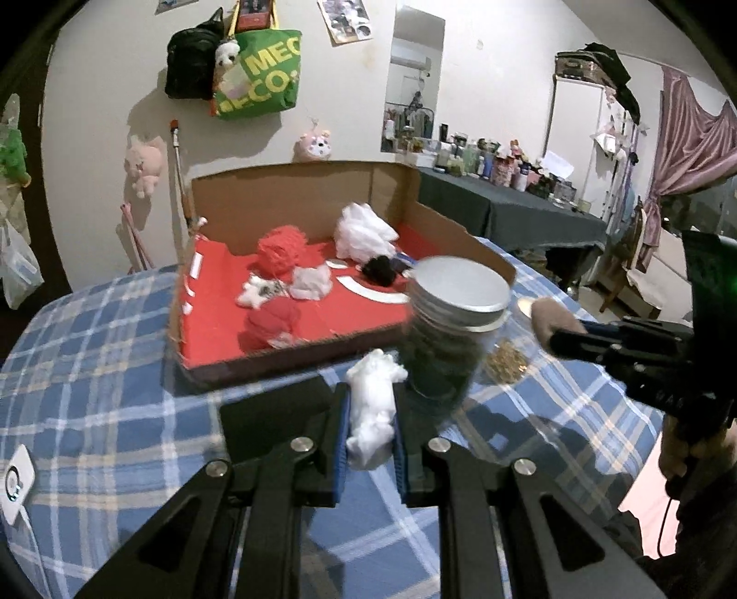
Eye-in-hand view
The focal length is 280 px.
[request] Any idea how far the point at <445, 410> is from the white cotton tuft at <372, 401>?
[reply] 9.7 centimetres
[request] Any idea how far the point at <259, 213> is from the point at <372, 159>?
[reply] 107.9 centimetres
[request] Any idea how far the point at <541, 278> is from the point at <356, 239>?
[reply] 34.4 centimetres
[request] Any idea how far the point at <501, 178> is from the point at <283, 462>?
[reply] 151.7 centimetres
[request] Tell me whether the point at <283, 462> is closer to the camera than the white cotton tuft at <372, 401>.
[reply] Yes
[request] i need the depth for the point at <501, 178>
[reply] 118.7 centimetres
